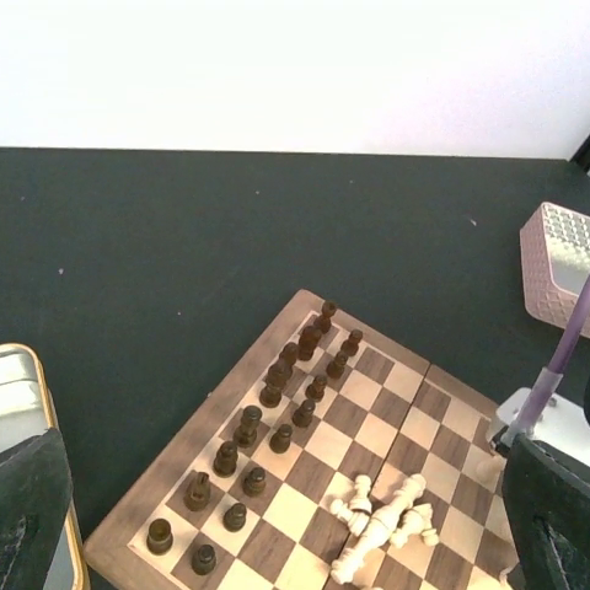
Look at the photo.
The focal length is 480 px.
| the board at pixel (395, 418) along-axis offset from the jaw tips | 25 centimetres. |
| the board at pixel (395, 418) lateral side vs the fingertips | Right. |
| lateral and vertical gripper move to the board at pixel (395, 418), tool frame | Right by 9 centimetres; down by 20 centimetres. |
